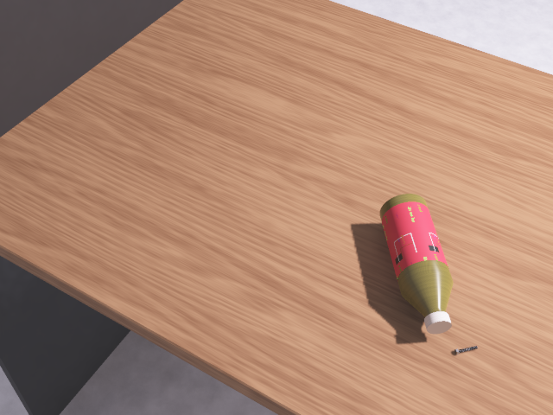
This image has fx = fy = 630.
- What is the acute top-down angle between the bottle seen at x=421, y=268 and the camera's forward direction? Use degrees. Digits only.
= 8
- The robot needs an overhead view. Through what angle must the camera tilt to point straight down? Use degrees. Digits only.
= 42
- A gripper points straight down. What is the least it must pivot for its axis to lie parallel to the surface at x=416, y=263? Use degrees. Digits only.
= 63
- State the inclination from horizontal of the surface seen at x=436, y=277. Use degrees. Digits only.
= 28
